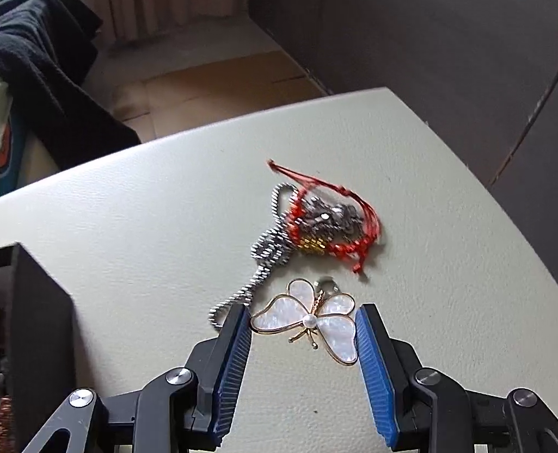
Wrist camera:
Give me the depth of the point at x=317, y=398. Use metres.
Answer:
I'd say 0.14 m.
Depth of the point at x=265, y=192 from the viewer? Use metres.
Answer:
Maybe 0.21 m.
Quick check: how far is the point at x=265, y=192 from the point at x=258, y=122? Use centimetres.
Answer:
I get 7 cm.
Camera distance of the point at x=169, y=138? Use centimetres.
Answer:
About 24 cm from the camera.
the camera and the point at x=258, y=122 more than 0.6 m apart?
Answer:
no
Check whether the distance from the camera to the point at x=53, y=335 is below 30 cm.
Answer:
yes
